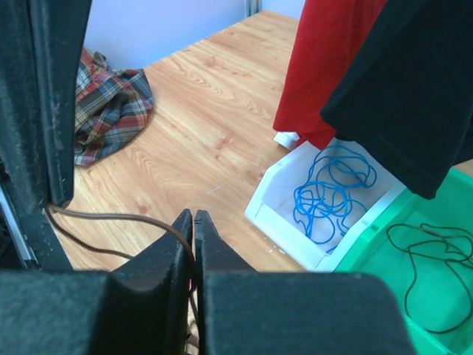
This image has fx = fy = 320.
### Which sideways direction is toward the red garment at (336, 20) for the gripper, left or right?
Right

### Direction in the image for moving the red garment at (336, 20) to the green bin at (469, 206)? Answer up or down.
Down

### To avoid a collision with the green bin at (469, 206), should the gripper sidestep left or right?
Left

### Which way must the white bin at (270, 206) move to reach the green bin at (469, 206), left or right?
Right

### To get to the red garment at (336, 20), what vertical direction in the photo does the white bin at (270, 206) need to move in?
Up

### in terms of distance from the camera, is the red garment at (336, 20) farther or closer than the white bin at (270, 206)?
Closer

